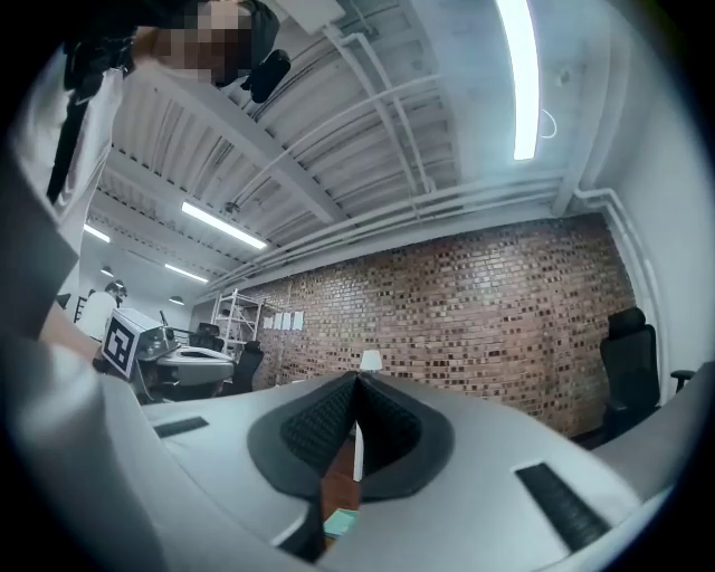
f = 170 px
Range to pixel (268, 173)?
135.5 cm
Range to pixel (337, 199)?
202.9 cm
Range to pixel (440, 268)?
169.6 cm
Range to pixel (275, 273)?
326.2 cm
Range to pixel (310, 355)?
216.1 cm
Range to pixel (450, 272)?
163.0 cm
